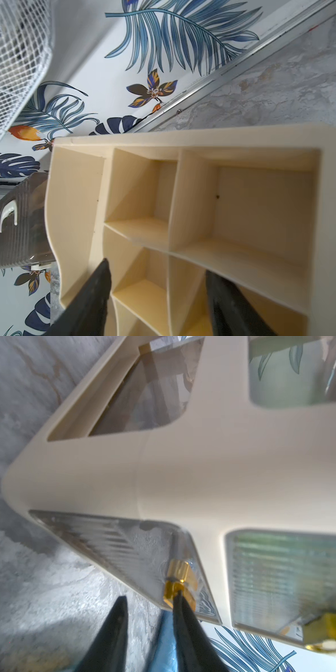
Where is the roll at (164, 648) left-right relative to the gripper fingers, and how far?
Right 0.5 in
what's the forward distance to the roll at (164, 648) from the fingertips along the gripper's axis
About 2.6 in
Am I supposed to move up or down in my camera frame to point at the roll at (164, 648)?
Down
